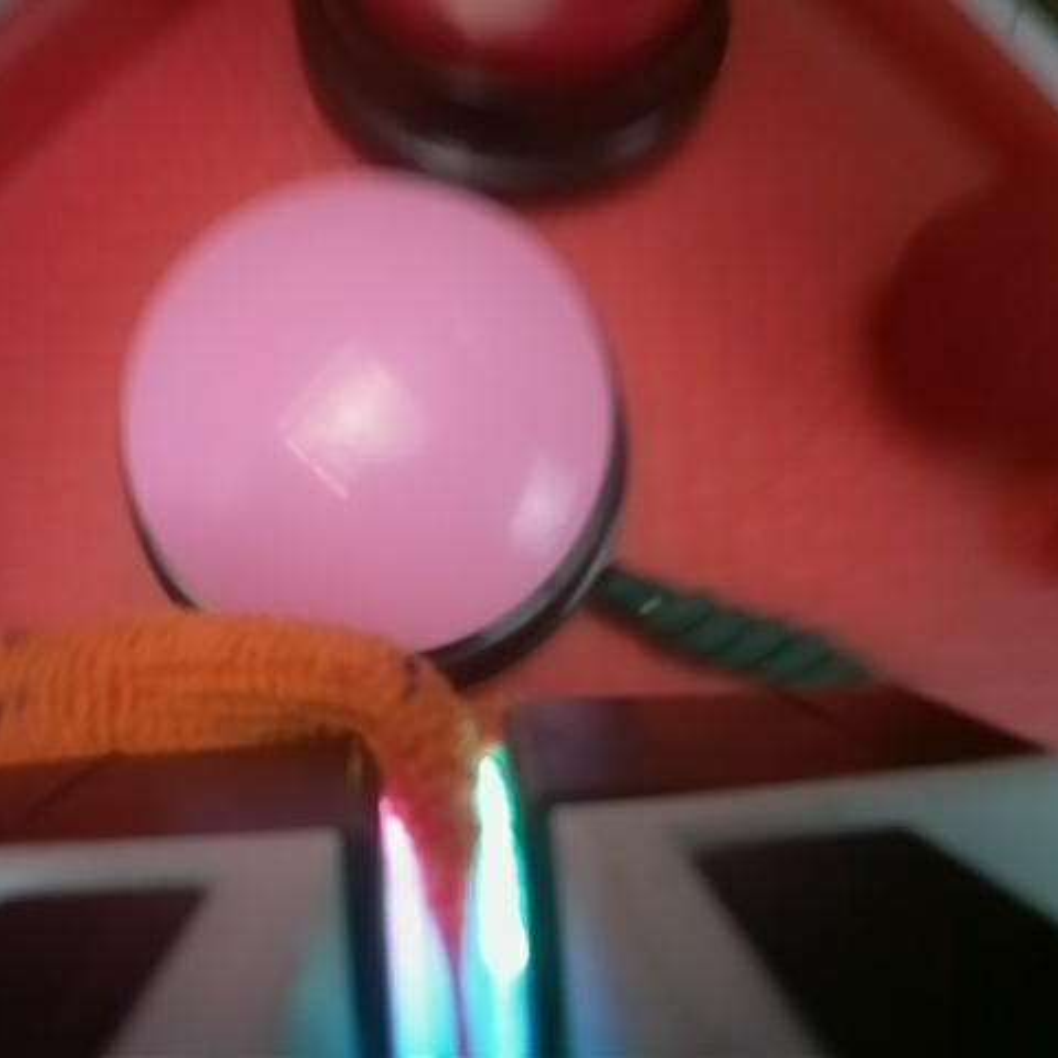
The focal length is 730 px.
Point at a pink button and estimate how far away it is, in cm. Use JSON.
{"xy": [369, 413], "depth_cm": 10.0}
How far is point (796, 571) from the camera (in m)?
0.136
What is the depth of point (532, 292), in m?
0.102
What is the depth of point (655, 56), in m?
0.121
